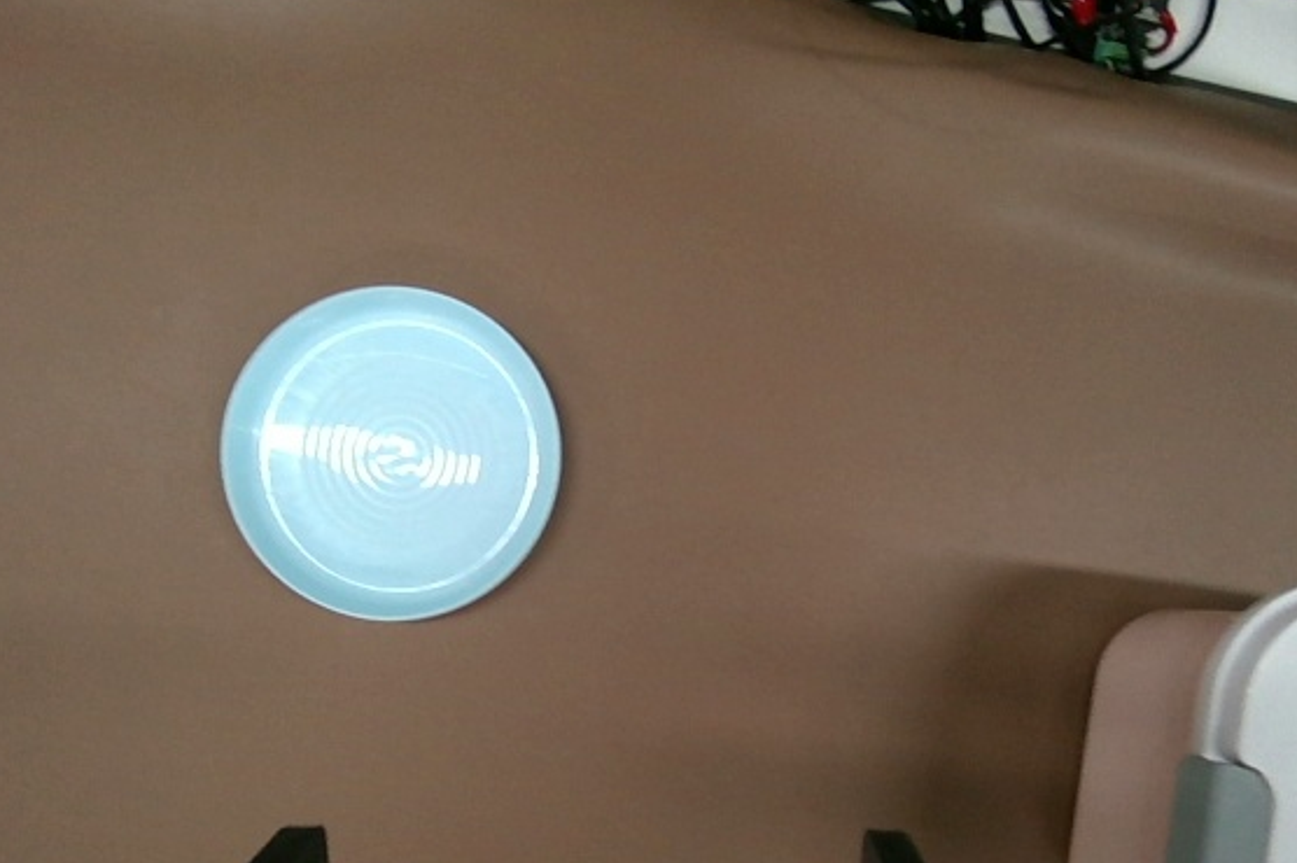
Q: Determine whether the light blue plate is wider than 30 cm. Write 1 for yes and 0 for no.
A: 0
